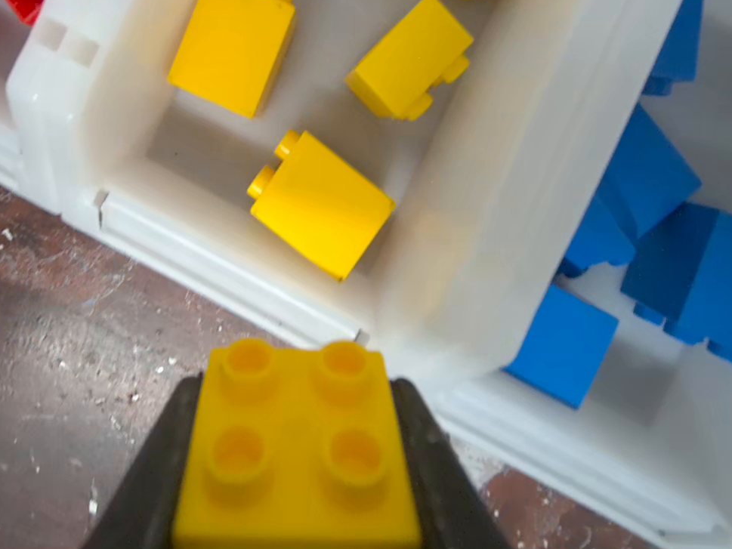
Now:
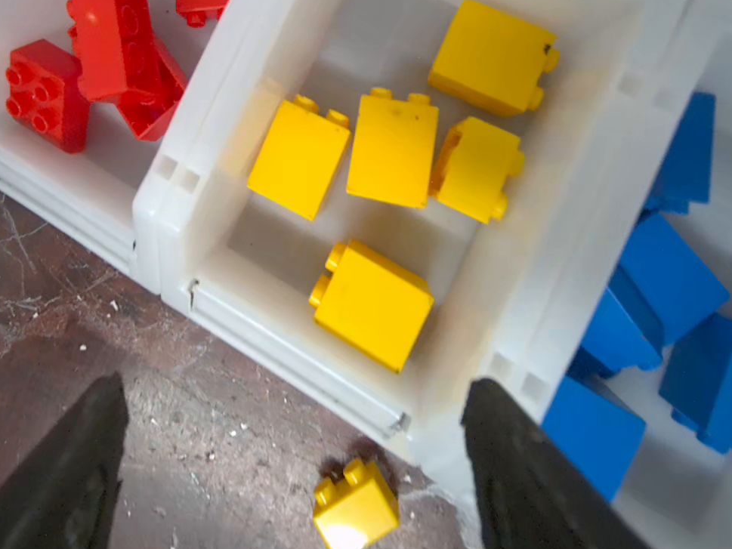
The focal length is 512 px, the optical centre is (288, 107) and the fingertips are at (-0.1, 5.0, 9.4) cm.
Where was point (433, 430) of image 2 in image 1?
[394, 345]
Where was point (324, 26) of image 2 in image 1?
out of view
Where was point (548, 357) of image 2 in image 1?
[541, 248]
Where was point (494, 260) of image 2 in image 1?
[461, 154]
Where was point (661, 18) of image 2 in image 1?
out of view
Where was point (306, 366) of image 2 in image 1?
[244, 286]
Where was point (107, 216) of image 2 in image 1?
out of view
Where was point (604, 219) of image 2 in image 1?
[611, 84]
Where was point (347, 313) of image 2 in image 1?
[293, 214]
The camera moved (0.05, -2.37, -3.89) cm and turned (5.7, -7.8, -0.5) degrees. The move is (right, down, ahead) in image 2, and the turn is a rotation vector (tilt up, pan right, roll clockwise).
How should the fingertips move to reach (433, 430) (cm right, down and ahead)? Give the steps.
Same point in image 1: (394, 345)
Lens distortion: small
With the camera's turn undone = (394, 345) rotated by (-5.7, 7.8, 0.5) degrees = (475, 423)
Shift in x = 475 - 433 = 42 px
Pixels from centre = 475 - 288 = 187 px
Depth = (focal length * move right - pixels from centre * move ahead) / shift = (512 * 0.05 - 187 * (-3.89)) / 42 = (25.6 - (-727.43)) / 42 = 753.03 / 42 = 17.9 cm
Right of the camera ≈ 5.1 cm
Down from the camera ≈ 10.6 cm
Offset = (right, down, depth) - fingertips = (5.1, 10.6, 17.9) - (-0.1, 5.0, 9.4) = (5.2, 5.6, 8.5) cm
Between the fingers? no
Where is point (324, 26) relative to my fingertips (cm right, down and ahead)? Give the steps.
Same point in image 1: out of view, so can't triangulate
Estimated depth ≈ 23.6 cm
Right of the camera ≈ 1.6 cm
Down from the camera ≈ -3.5 cm
Offset = (right, down, depth) - fingertips = (1.6, -3.5, 23.6) - (-0.1, 5.0, 9.4) = (1.7, -8.5, 14.2) cm
Between the fingers? no
